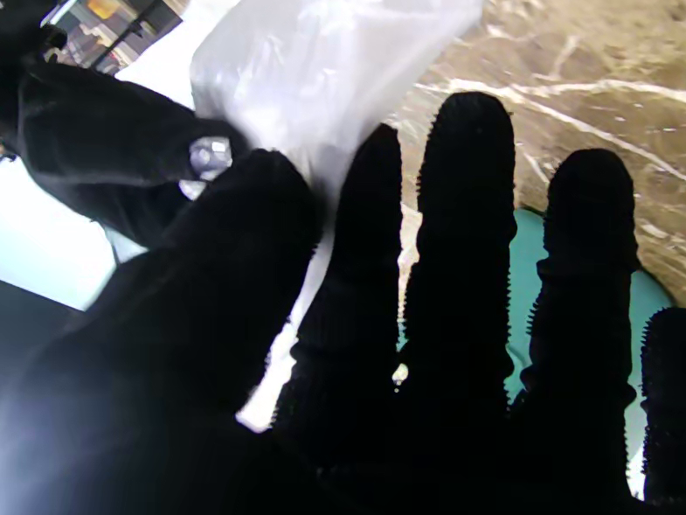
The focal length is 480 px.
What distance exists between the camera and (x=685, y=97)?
138mm

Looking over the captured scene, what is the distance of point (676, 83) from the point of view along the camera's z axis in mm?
136

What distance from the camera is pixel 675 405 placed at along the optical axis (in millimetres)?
112

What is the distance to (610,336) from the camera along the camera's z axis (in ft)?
0.366

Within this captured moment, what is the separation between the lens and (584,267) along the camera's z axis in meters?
0.113

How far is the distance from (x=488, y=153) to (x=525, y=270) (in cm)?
22.6

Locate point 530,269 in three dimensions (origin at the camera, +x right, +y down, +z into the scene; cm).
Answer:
(12.9, 0.8, 31.1)

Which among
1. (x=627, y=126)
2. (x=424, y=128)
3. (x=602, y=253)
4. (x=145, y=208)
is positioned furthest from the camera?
(x=424, y=128)

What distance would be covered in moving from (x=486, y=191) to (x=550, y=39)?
0.317 feet

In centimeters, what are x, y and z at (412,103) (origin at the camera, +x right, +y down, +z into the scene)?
(5.2, -11.2, 34.0)

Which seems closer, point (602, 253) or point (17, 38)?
point (602, 253)

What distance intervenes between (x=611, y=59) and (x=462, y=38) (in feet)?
0.263

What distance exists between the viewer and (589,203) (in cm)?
11.3

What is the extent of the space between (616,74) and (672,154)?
1.66 inches

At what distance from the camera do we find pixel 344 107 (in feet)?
0.352

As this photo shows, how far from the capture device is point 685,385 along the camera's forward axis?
0.115 meters

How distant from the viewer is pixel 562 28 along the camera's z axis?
0.513 ft

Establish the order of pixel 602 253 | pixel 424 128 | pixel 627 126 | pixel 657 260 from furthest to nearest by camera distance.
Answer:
pixel 424 128 → pixel 657 260 → pixel 627 126 → pixel 602 253

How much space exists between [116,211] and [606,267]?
18.5cm

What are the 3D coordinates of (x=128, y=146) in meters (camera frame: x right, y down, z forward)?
(-0.070, -0.038, 0.172)

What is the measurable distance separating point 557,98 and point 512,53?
2.7 cm

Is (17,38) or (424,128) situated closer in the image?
(17,38)

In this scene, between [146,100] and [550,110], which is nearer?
[146,100]
